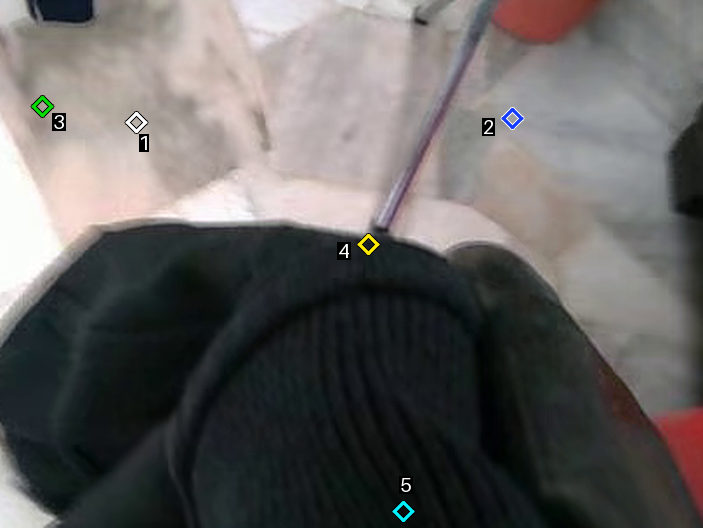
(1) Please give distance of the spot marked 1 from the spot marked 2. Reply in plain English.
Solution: Just about 55.4 centimeters.
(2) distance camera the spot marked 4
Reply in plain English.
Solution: It's 7.2 centimeters away.
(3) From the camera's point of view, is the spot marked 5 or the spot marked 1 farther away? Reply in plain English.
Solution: My answer is the spot marked 1.
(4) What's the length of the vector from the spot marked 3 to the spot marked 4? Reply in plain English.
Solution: roughly 85.4 centimeters
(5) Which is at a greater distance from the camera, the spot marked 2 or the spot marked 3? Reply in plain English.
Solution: The more distant is the spot marked 2.
